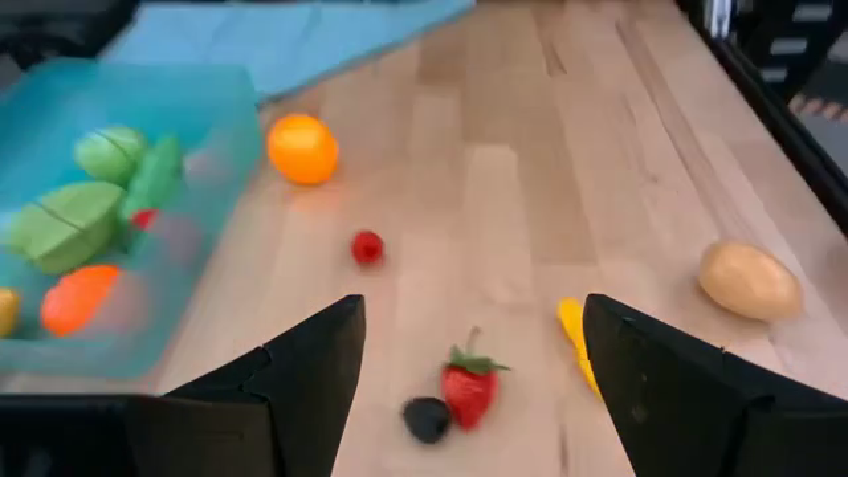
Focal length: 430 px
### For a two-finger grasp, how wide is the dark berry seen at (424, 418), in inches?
approximately 1.1 in

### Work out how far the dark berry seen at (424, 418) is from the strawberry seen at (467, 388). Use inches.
approximately 1.1 in

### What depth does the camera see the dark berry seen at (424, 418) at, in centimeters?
approximately 23.2 cm

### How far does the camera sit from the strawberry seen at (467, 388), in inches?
approximately 9.1 in

